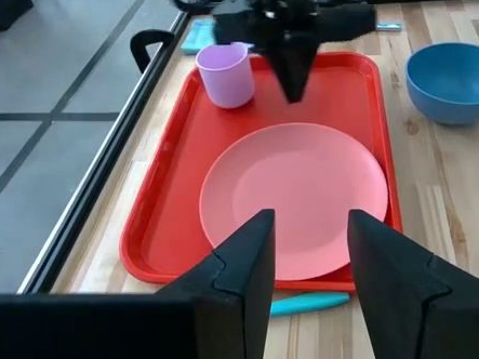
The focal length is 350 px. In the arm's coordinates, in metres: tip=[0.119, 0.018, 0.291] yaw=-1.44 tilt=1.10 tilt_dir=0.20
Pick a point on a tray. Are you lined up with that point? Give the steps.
Tray: at (165, 244)
Spot straight below the gripper: below the image
Gap right in the image: about -0.207 m
Gap up in the image: about 0.174 m
Image right, in the arm's axes = (cos(yaw), sin(yaw)) = (cos(-1.44), sin(-1.44)) = (0.130, -0.991)
Image up, in the arm's axes = (-sin(yaw), cos(yaw)) = (0.991, 0.130)
Move = gap right * image right + gap up * image up = -0.207 * (0.130, -0.991) + 0.174 * (0.991, 0.130) = (0.146, 0.228) m
New position = tip + move = (0.119, 0.018) + (0.146, 0.228) = (0.265, 0.246) m
Length of the move = sqrt(0.146^2 + 0.228^2) = 0.271 m
Lined up (within 0.02 m)? 0.271 >= 0.02, so no
